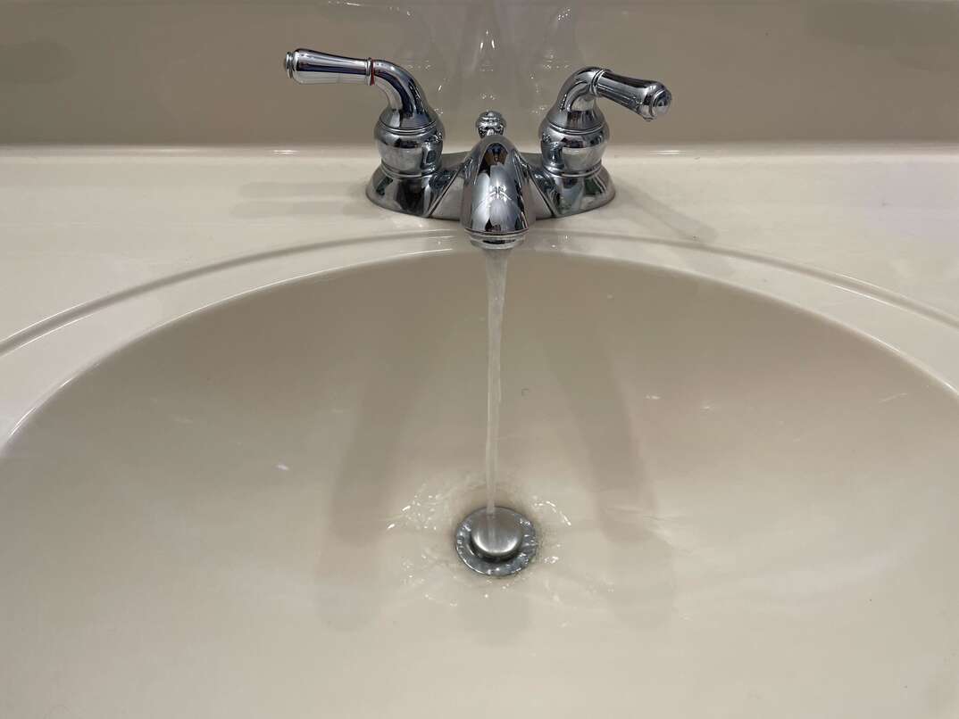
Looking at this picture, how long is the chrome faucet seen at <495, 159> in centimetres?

26.3 cm.

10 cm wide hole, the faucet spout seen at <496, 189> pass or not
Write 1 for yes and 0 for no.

1

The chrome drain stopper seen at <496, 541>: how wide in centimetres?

5.8 cm.

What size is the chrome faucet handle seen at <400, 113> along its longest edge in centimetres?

12.2 cm.

